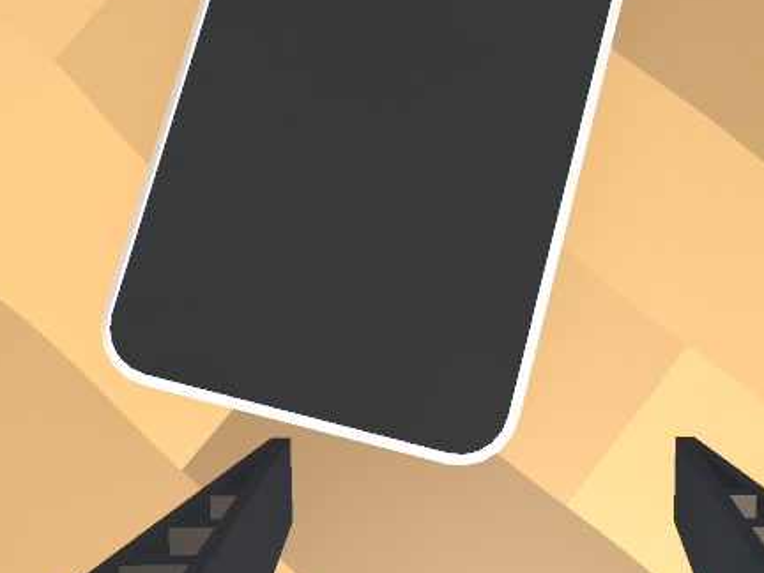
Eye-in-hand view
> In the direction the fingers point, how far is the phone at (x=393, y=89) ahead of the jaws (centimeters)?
Roughly 1.1 centimeters.
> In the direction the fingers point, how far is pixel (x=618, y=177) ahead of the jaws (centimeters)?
Roughly 1.7 centimeters.
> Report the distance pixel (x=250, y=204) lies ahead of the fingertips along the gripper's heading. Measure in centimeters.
Pixel (x=250, y=204): 0.5 centimeters.
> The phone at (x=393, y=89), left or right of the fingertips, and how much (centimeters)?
From here, 1.5 centimeters to the left.
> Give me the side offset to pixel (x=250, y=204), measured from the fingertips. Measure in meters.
Estimate: 0.038 meters to the left.
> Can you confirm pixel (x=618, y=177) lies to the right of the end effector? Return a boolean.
true
